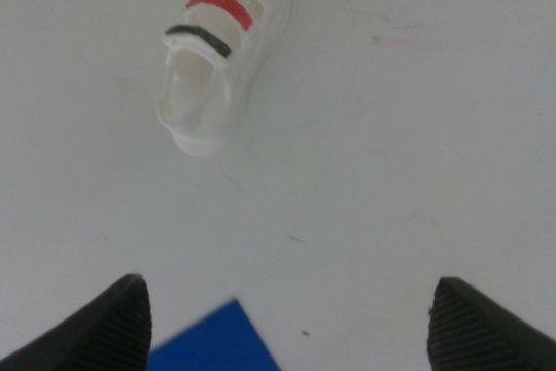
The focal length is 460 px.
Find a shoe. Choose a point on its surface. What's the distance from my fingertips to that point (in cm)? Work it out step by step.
Where the fingertips would meet: pixel (285, 313), depth ≈ 11.9 cm
Shoe: pixel (213, 62), depth ≈ 26.0 cm
Ahead = object depth − fingertip depth = 26.0 − 11.9 = 14.1 cm
Right of the fingertips ≈ -3.1 cm
Down from the fingertips ≈ -10.2 cm
Total distance = √(ahead² + right² + down²) = √(14.1² + (-3.1)² + (-10.2)²) = 17.7 cm
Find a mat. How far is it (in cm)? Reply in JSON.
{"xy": [217, 345], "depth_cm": 30.6}
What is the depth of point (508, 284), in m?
0.261
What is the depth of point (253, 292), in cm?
29.9
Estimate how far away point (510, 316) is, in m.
0.095
